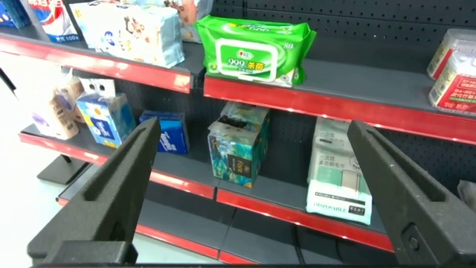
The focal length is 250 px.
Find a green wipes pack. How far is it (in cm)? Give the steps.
Position in the image: (256, 50)
Edge pixels: (204, 48), (305, 55)
Size in pixels = √((305 - 204)² + (55 - 48)²) = 101 px
Physical size ≈ 18.5 cm
Depth = focal length · physical size / size in pixels = 250 · 18.5 / 101 = 45.8 cm
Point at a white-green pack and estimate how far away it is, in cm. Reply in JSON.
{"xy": [341, 175], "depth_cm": 70.2}
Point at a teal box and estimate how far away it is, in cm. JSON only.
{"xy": [238, 144], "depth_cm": 64.6}
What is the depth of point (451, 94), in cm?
39.7
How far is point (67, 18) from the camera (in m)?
0.576
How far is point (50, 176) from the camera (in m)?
1.265
